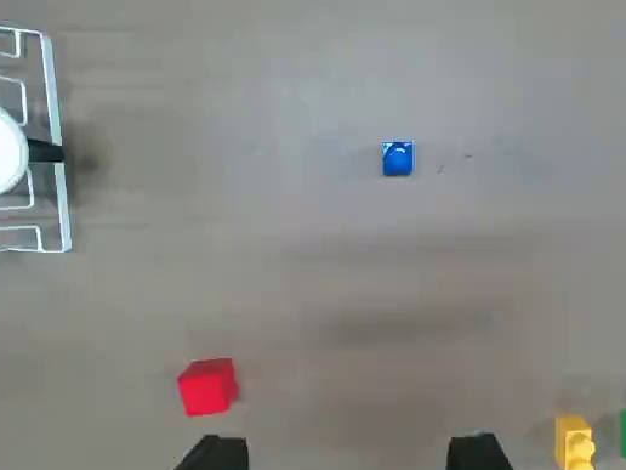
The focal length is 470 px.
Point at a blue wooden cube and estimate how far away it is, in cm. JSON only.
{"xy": [397, 152], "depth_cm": 48.3}
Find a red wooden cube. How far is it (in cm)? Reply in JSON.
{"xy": [209, 388], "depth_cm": 52.8}
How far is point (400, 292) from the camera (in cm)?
55.8
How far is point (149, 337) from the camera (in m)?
0.568
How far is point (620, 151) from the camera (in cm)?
52.0
